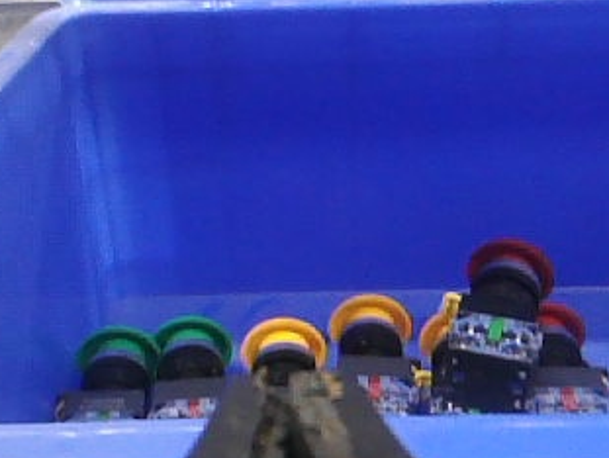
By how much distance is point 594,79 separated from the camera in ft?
1.51

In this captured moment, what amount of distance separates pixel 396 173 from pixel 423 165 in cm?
1.4

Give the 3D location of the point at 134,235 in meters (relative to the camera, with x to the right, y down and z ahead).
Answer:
(-0.088, 0.004, 0.496)

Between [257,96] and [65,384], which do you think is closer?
[65,384]

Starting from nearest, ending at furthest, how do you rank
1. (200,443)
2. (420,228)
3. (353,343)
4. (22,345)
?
1. (200,443)
2. (22,345)
3. (353,343)
4. (420,228)

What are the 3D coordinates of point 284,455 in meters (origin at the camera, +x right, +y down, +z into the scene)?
(-0.002, 0.026, 0.109)

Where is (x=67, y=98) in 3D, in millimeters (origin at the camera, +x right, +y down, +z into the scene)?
(-108, -59, 435)

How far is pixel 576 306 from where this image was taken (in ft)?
1.65

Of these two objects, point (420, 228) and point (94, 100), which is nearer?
point (94, 100)

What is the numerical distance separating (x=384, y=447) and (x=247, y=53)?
14.62 inches

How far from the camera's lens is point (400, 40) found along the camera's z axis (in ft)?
1.48

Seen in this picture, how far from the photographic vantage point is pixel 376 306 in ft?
1.48

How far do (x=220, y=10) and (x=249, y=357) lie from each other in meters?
0.16

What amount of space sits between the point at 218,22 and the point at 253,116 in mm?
49

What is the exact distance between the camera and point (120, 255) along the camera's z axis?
498mm

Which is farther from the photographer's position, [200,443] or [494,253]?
[494,253]

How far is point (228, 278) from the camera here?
20.15 inches

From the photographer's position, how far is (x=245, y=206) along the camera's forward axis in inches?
19.35

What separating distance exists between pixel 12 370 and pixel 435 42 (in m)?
0.24

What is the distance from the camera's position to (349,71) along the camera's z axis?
1.504 feet

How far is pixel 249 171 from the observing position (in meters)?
0.48

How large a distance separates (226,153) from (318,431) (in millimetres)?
380

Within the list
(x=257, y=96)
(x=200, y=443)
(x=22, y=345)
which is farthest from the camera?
(x=257, y=96)
